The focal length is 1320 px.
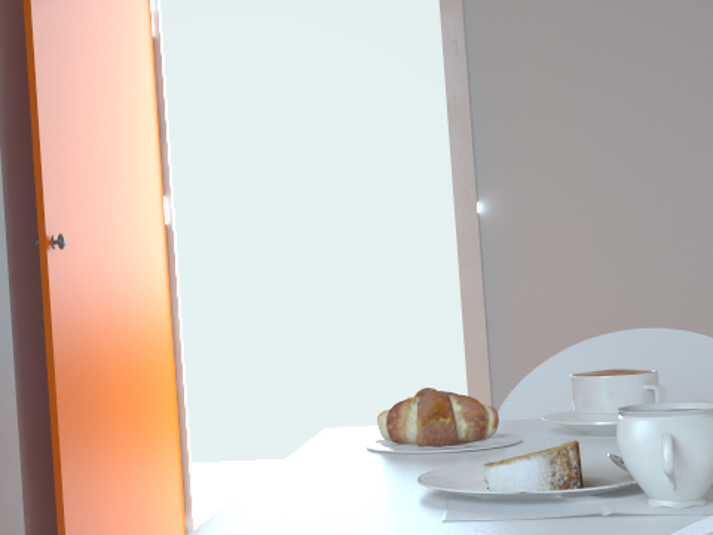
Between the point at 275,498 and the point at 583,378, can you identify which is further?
the point at 583,378

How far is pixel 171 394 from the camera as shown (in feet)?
12.9

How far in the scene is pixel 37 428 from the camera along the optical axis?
3.27 metres

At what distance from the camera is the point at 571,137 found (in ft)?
12.8

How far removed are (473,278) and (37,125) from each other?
4.60ft

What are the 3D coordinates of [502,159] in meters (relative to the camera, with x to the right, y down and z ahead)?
(0.42, -0.31, 3.93)

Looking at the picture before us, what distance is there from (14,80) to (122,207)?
52 centimetres

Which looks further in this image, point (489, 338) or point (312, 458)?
point (489, 338)

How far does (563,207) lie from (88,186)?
54.7 inches

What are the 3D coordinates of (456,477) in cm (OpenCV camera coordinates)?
(8, 18, 115)

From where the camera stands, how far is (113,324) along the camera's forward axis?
11.5 ft

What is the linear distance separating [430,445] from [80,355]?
200 centimetres

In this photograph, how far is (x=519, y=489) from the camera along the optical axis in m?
1.05

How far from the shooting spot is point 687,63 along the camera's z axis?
388 centimetres

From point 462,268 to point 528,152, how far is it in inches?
15.2

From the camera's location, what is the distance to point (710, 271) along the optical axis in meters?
3.87

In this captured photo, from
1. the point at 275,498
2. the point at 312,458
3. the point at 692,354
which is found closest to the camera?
the point at 275,498

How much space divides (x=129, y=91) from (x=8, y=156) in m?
0.64

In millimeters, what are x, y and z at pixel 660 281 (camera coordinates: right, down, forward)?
(853, 41, 3882)

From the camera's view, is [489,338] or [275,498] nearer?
[275,498]

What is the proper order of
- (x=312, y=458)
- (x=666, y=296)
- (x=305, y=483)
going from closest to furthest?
(x=305, y=483), (x=312, y=458), (x=666, y=296)

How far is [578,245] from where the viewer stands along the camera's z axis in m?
3.91

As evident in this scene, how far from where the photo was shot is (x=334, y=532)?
941mm
